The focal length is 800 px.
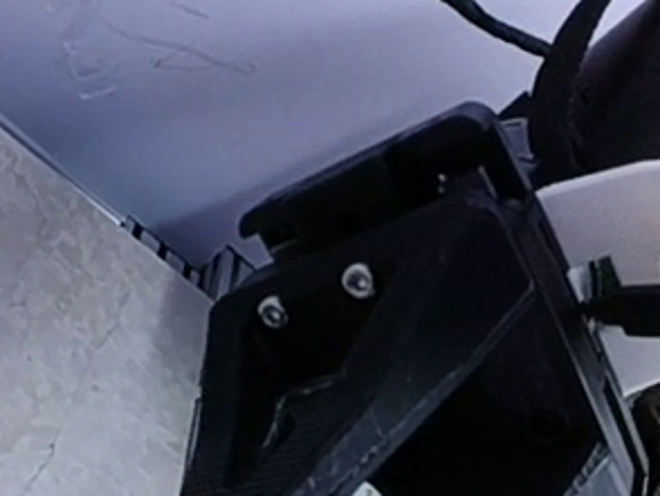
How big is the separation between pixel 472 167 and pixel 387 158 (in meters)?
0.017

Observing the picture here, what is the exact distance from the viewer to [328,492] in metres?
0.106

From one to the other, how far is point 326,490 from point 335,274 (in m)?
0.048

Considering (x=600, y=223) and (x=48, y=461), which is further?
(x=48, y=461)

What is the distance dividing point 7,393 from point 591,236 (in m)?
0.379

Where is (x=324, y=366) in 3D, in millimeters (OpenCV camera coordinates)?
(-1, 23, 150)

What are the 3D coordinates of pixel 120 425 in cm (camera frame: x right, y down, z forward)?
(-13.7, 11.6, 49.7)

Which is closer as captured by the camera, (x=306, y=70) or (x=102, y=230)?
(x=102, y=230)

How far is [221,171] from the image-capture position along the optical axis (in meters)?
0.709

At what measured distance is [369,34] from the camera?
2.113ft

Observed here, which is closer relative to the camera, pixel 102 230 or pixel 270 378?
pixel 270 378

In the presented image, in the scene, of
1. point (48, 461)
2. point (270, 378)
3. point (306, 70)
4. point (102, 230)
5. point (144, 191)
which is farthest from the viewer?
point (144, 191)

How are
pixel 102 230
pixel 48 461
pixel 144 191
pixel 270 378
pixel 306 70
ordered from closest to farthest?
pixel 270 378, pixel 48 461, pixel 102 230, pixel 306 70, pixel 144 191

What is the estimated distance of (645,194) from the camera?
6.00 inches

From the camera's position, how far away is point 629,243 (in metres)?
0.157

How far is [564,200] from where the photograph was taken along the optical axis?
0.163 meters

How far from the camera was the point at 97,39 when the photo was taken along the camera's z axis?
639 mm

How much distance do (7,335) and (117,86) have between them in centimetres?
27.9

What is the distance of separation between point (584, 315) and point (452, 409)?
3.4 cm

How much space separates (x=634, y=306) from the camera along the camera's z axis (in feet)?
0.502

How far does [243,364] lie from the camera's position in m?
0.143

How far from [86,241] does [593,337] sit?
49.0 centimetres

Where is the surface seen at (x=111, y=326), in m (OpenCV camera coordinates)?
(-0.156, 0.056, 0.551)
